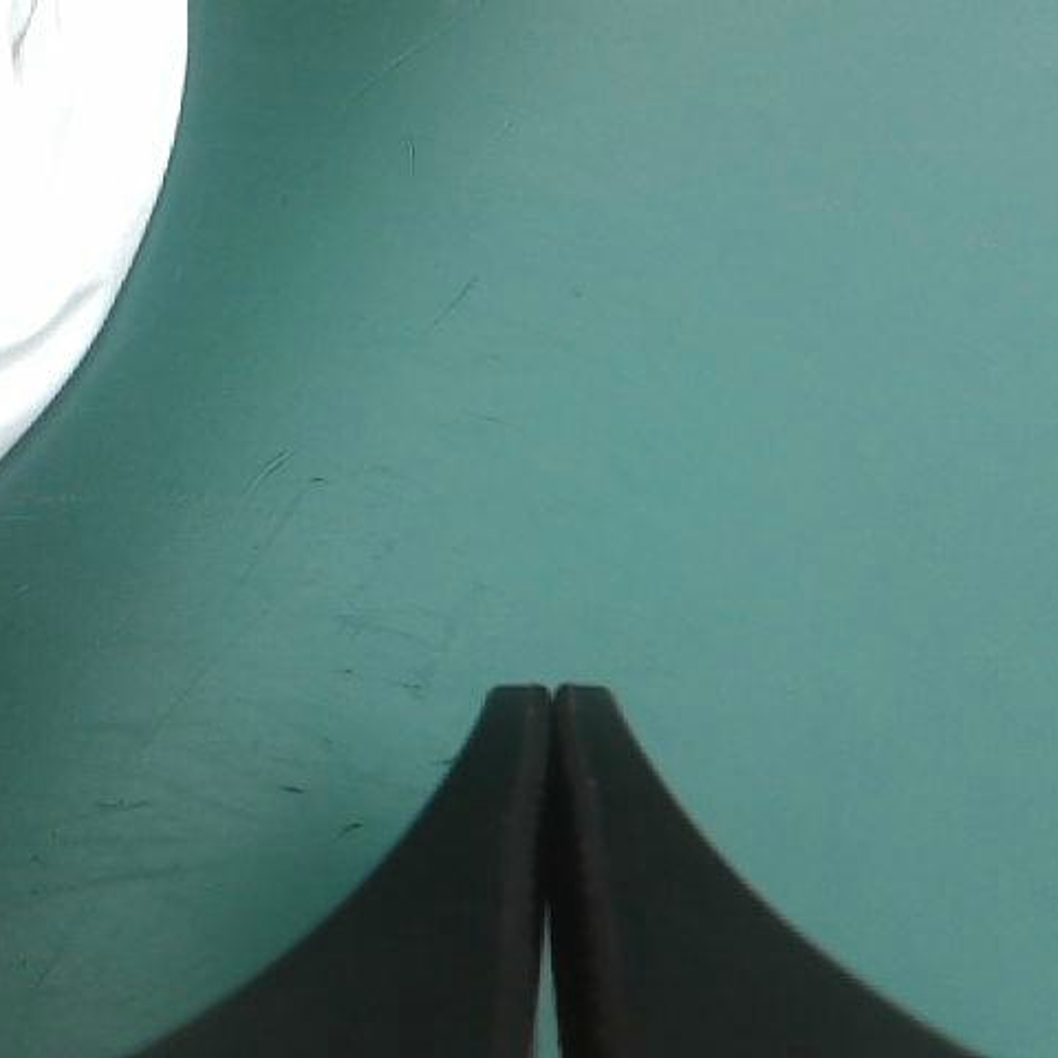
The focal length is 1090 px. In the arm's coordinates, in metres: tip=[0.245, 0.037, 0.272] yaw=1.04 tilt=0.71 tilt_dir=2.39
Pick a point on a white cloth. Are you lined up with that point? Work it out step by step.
White cloth: pixel (3, 126)
Spot straight below the gripper: (405, 809)
Gap right in the picture ≈ -0.132 m
Gap up in the picture ≈ 0.191 m
Picture right, in the arm's axes = (cos(yaw), sin(yaw)) = (cos(1.04), sin(1.04)) = (0.506, 0.862)
Picture up, in the arm's axes = (-sin(yaw), cos(yaw)) = (-0.862, 0.506)
Move = gap right × picture right + gap up × picture up = -0.132 × (0.506, 0.862) + 0.191 × (-0.862, 0.506) = (-0.231, -0.017) m
Target = tip + move = (0.245, 0.037) + (-0.231, -0.017) = (0.014, 0.020) m
Length of the move = √((-0.231)² + (-0.017)²) = 0.232 m
Lined up (within 0.02 m)? 0.232 ≥ 0.02, so no
